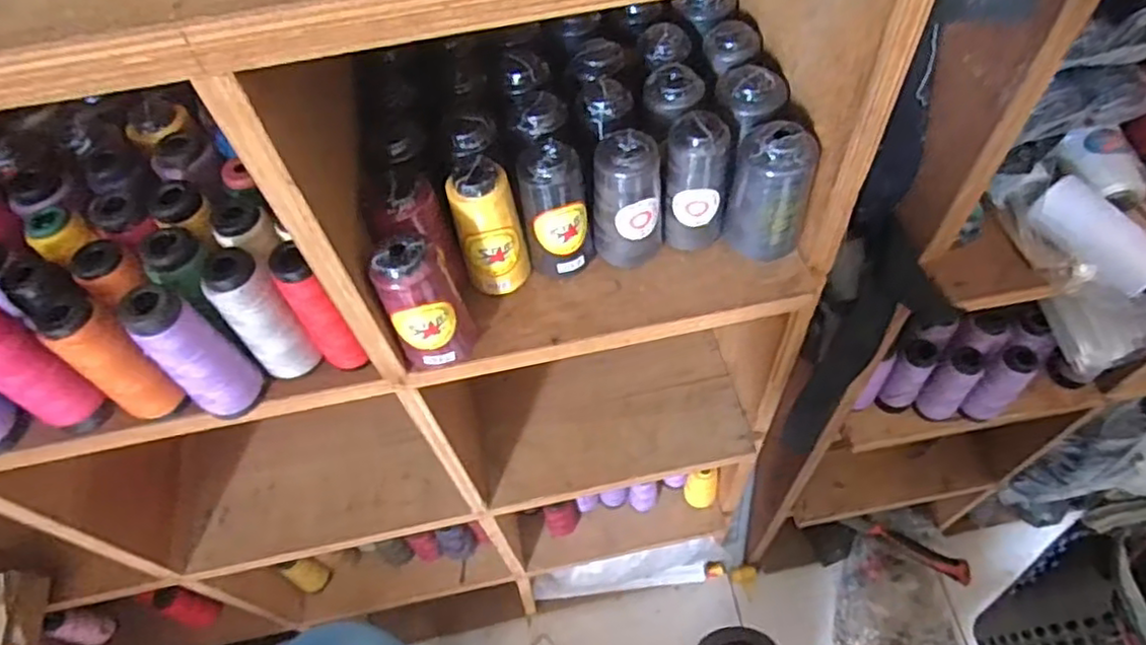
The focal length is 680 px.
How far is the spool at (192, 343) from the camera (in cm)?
44.6
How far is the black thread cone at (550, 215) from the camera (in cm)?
49.5
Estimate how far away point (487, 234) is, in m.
0.472
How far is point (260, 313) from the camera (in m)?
0.440
